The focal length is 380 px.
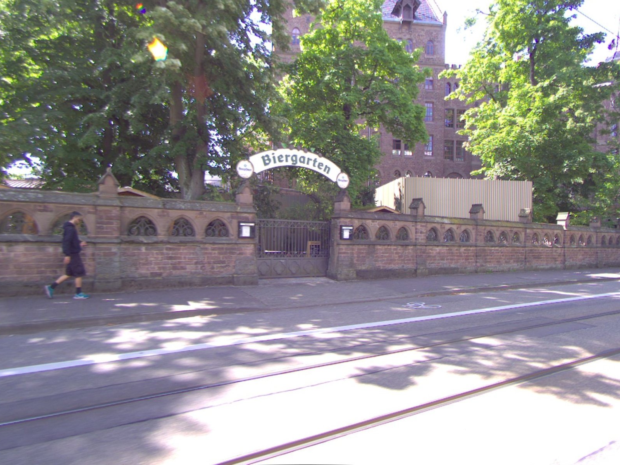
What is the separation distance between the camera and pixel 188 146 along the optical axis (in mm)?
13173

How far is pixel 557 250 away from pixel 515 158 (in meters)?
6.06

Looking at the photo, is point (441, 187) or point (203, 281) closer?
point (203, 281)

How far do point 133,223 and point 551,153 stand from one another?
22944 millimetres

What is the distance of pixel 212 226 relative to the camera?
11.5 metres

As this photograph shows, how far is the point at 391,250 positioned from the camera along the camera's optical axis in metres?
13.9

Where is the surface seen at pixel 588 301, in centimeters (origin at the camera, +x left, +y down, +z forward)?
(-674, 161, 925)

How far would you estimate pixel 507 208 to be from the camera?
20.9 metres

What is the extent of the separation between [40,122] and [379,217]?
11.8 meters

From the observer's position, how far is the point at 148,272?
9684 mm

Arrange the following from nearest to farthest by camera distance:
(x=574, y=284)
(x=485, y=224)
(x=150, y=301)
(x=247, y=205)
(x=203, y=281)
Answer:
(x=150, y=301)
(x=203, y=281)
(x=247, y=205)
(x=574, y=284)
(x=485, y=224)

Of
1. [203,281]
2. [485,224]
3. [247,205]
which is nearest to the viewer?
[203,281]

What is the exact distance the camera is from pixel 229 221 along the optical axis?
35.6 feet

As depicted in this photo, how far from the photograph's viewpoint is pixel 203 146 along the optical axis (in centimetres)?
1281

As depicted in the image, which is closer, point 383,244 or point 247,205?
point 247,205

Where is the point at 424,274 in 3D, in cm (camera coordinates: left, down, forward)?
(-417, 150, 1396)

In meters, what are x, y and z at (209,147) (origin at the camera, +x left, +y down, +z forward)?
(3.71, -3.02, 14.13)

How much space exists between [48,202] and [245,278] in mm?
5047

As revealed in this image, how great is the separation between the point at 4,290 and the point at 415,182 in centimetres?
1763

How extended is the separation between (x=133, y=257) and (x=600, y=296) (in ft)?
40.3

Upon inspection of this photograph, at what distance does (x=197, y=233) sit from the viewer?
34.0 feet

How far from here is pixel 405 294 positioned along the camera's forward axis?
10.7 m

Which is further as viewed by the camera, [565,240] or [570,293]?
[565,240]
